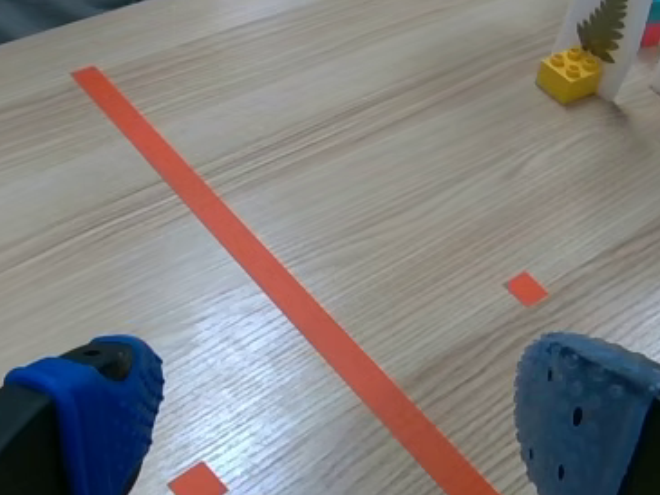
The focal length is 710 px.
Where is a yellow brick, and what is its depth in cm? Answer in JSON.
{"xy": [568, 74], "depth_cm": 50.7}
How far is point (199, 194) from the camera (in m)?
0.44
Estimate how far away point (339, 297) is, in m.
0.40
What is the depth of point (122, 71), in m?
0.52
